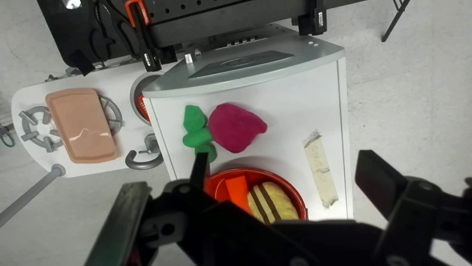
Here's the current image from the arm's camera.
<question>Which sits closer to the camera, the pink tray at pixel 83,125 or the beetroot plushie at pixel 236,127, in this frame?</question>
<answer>beetroot plushie</answer>
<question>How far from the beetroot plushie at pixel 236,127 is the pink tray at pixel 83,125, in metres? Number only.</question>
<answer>0.631</answer>
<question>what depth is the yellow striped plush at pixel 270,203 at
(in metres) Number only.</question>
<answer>0.349</answer>
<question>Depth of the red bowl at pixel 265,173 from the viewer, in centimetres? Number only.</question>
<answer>34.5</answer>
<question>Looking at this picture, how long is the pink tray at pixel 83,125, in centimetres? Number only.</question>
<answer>22.3</answer>
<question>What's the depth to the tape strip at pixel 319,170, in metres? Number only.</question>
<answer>0.375</answer>
